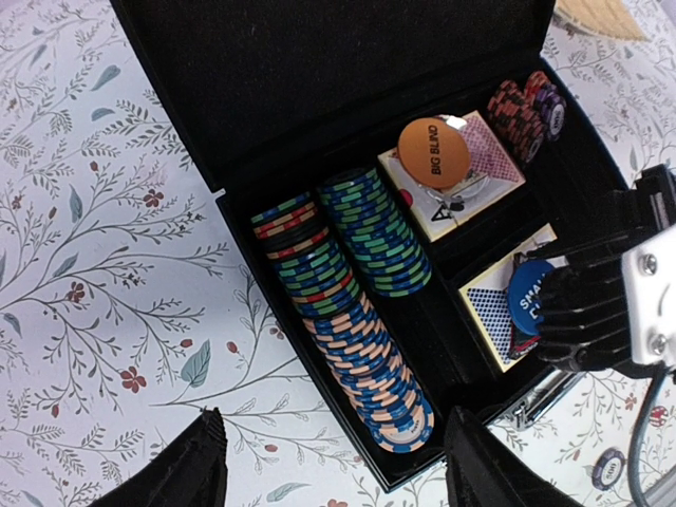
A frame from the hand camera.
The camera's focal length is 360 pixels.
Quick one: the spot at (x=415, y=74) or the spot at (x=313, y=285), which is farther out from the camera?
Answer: The spot at (x=415, y=74)
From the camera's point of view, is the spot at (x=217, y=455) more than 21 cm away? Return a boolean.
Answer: False
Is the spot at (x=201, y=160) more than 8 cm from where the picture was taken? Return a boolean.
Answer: True
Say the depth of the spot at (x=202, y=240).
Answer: 22.9 cm
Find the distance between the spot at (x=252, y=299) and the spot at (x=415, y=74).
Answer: 18.4 cm
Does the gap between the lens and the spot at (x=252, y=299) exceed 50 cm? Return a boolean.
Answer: False
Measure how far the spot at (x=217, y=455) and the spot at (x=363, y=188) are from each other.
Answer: 15.7 cm
